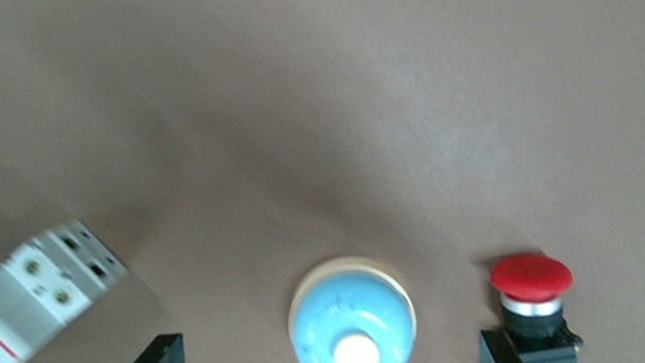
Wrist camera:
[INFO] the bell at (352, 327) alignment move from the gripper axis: 0.006 metres right, 0.024 metres down
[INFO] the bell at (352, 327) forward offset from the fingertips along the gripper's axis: 0.059 metres
